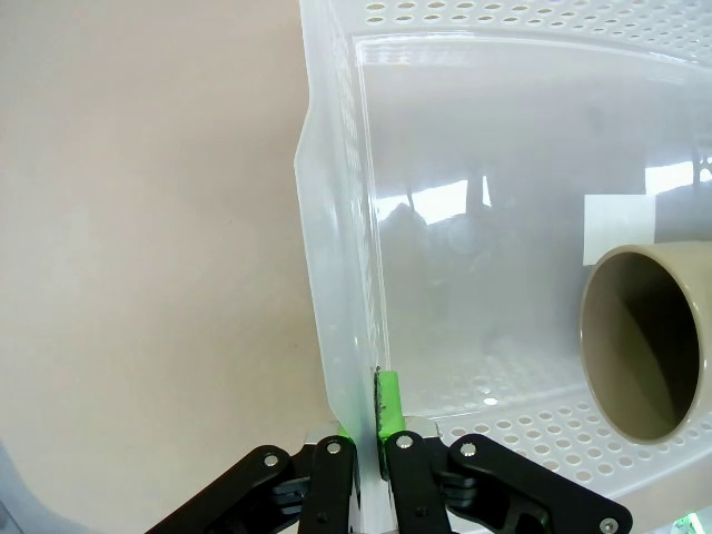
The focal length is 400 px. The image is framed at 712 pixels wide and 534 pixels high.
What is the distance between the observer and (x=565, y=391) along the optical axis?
7.85 inches

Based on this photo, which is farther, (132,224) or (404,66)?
(132,224)

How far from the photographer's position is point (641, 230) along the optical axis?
175 mm

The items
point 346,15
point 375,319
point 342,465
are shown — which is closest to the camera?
point 342,465

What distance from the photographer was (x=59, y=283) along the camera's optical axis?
237mm

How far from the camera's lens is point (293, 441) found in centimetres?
24.4

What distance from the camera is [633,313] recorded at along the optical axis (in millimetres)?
176

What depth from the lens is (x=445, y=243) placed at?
193 mm

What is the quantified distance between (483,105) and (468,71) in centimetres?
1.7

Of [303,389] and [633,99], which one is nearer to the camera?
[633,99]

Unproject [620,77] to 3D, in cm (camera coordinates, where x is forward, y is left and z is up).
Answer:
(15.5, -13.3, 9.9)

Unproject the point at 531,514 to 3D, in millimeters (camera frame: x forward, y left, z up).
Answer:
(73, -39, -54)

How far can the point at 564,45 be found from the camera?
154 millimetres

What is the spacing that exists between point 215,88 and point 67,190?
12.8 cm

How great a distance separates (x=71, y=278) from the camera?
234mm

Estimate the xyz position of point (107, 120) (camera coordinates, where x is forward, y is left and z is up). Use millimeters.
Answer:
(202, 152, 93)

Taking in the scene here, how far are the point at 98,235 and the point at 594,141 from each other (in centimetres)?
29.0

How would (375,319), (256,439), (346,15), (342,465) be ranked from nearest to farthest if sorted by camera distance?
1. (342,465)
2. (346,15)
3. (375,319)
4. (256,439)

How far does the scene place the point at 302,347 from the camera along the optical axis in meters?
0.23

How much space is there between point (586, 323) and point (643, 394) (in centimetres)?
5.0

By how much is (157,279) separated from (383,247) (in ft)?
0.45

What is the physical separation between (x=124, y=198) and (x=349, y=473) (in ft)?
0.68
